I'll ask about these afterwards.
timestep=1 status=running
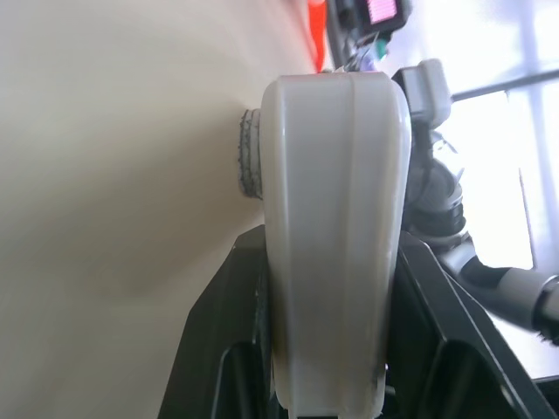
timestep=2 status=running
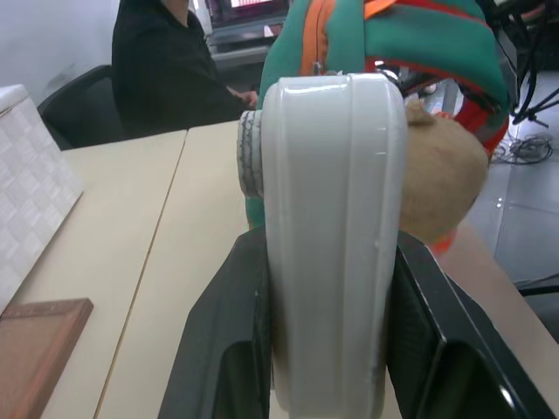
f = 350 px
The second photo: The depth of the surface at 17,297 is 15.7 inches.
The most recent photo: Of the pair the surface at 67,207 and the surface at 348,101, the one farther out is the surface at 67,207.
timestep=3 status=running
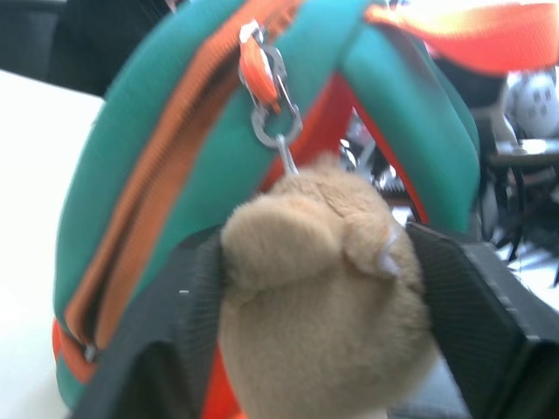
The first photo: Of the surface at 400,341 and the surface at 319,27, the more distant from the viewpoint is the surface at 319,27.
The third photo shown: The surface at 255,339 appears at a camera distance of 3.6 inches.
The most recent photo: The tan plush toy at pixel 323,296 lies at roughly 3.3 inches from the camera.
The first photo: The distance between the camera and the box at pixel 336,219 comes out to 2.4 inches.
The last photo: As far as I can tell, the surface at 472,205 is 5.2 inches from the camera.
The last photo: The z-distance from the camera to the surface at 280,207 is 3.2 inches.
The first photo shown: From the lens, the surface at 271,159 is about 2.4 inches away.
